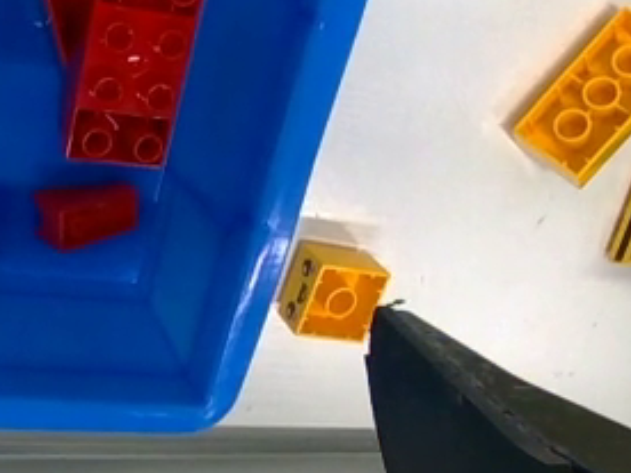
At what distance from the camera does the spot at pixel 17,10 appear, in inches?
10.7 inches
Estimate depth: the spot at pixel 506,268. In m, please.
0.415 meters
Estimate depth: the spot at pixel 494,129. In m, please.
0.379 meters
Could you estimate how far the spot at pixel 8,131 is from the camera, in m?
0.287 meters
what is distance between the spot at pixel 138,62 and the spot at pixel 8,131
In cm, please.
6.3 centimeters
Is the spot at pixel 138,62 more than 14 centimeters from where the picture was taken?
yes
